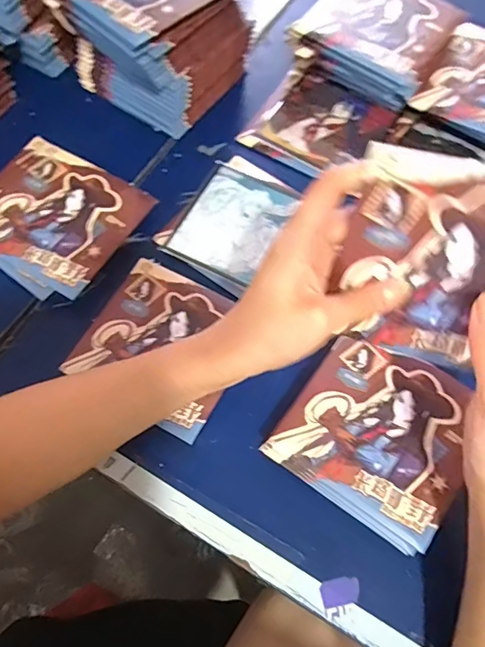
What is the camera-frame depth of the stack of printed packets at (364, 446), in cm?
34.3
